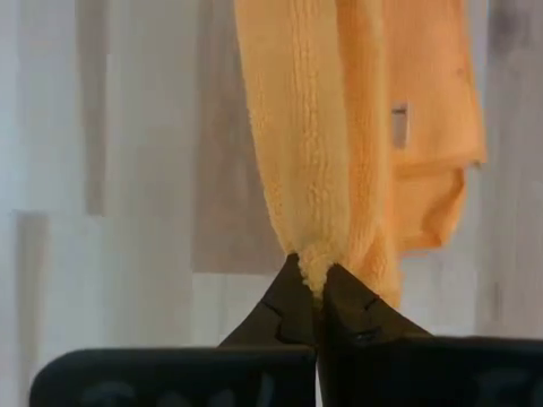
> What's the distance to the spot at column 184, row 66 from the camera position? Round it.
about 17 cm
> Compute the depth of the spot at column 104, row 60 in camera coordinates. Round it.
about 17 cm
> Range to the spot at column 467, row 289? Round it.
about 17 cm
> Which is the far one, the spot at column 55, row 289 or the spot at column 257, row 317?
the spot at column 55, row 289
